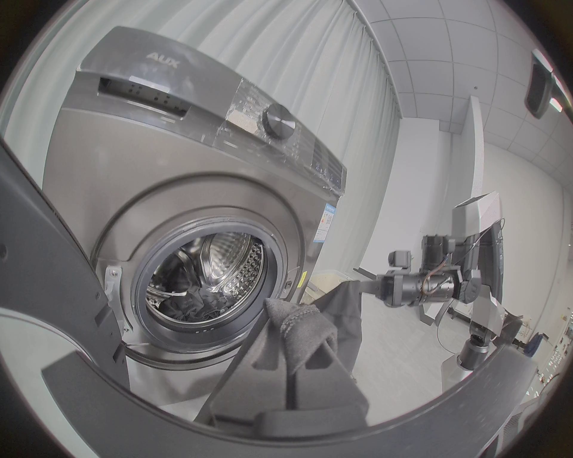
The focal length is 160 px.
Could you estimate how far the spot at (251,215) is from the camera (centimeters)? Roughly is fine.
Roughly 27 cm.
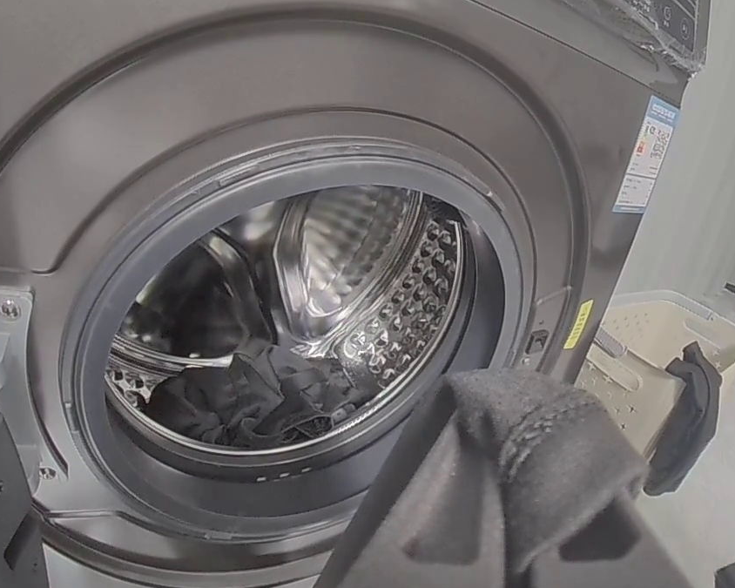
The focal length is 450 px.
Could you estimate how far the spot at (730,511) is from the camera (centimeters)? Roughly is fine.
Roughly 76 cm.
